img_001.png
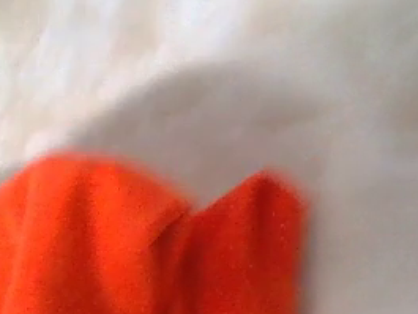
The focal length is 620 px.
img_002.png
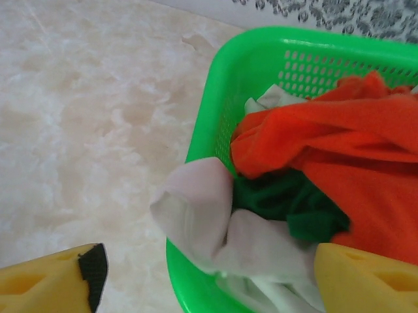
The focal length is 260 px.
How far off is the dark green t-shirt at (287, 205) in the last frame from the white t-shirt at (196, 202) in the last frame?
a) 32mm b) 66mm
b
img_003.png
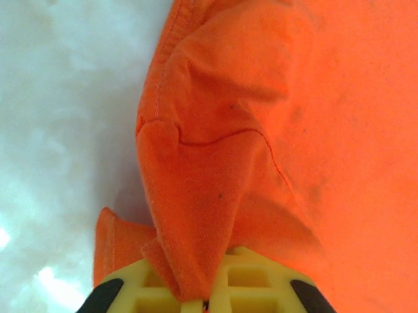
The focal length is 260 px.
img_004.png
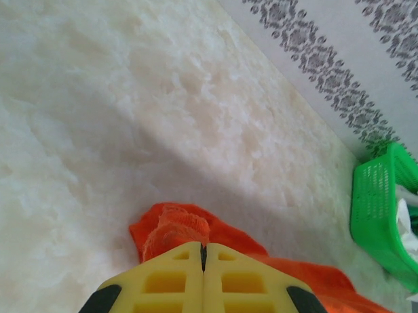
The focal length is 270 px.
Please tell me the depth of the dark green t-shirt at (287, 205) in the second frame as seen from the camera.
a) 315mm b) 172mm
b
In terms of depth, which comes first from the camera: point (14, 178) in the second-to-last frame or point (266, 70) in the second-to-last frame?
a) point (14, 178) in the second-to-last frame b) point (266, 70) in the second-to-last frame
a
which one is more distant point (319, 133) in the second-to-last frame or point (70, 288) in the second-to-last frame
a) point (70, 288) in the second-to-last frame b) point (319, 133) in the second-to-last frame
b
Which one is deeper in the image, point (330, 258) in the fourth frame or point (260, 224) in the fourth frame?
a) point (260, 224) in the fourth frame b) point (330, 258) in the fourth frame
b
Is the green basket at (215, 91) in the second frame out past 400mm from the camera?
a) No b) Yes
a
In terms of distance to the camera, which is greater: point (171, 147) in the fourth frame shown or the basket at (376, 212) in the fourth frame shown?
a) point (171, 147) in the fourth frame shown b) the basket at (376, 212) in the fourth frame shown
b
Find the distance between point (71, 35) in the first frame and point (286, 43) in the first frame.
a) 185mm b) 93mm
b
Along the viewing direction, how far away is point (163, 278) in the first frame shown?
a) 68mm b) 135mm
b
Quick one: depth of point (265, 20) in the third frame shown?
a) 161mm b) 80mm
a
